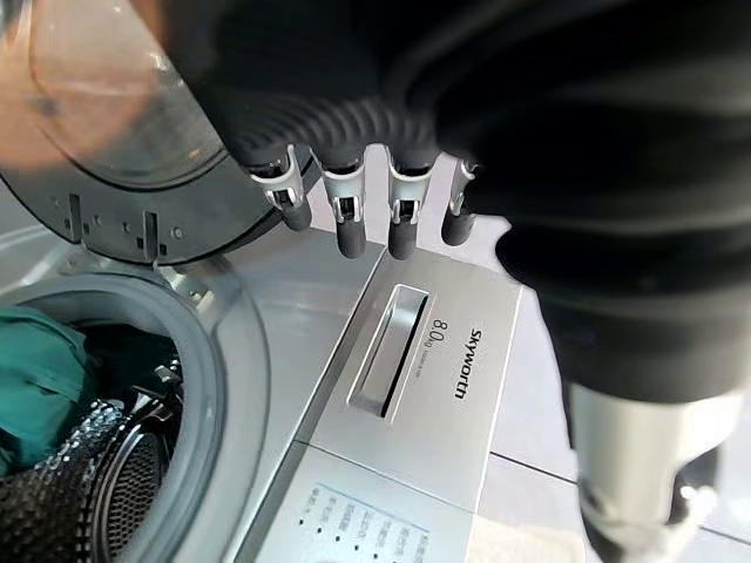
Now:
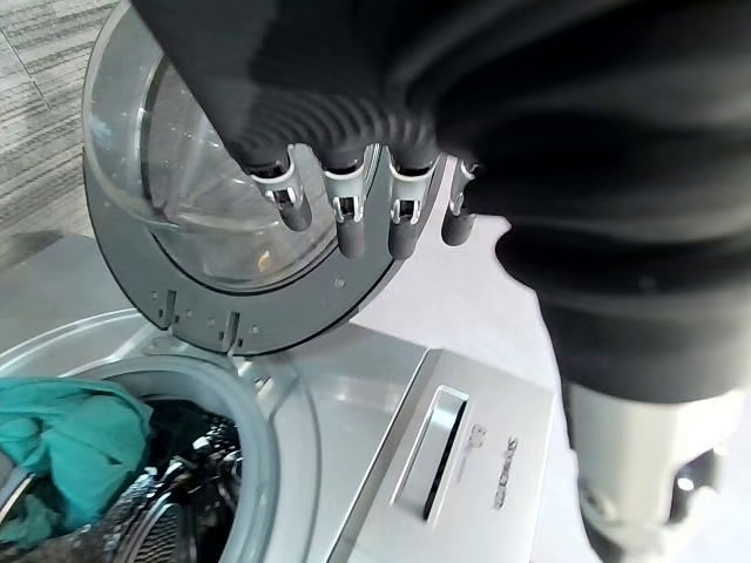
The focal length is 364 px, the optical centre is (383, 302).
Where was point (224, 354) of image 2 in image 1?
[150, 266]
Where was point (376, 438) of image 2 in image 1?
[329, 340]
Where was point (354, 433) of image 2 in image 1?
[306, 338]
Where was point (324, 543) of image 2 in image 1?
[277, 448]
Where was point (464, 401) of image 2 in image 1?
[424, 297]
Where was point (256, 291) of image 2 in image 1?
[168, 185]
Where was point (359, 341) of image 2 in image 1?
[307, 244]
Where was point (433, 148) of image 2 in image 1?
on the gripper
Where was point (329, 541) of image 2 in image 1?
[282, 446]
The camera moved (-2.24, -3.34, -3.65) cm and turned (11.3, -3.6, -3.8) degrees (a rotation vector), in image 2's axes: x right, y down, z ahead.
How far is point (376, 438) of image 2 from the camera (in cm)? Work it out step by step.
In image 1: (329, 340)
Lens distortion: small
Corrected for the turn = (329, 340) rotated by (-11.3, 3.6, 3.8) degrees = (346, 411)
Disparity in x = 346 - 376 = -30 px
Pixels from centre = 346 - 383 = -37 px
Depth = (focal length * move right - pixels from centre * move ahead) / disparity = (364 * (-2.24) - (-37) * (-3.65)) / (-30) = (-815.36 - 135.05) / (-30) = -950.41 / (-30) = 31.7 cm
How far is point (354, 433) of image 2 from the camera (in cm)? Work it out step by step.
In image 1: (306, 338)
Lens distortion: small
Corrected for the turn = (306, 338) rotated by (-11.3, 3.6, 3.8) degrees = (322, 407)
Disparity in x = 322 - 354 = -32 px
Pixels from centre = 322 - 383 = -61 px
Depth = (focal length * move right - pixels from centre * move ahead) / disparity = (364 * (-2.24) - (-61) * (-3.65)) / (-32) = (-815.36 - 222.65) / (-32) = -1038.01 / (-32) = 32.4 cm
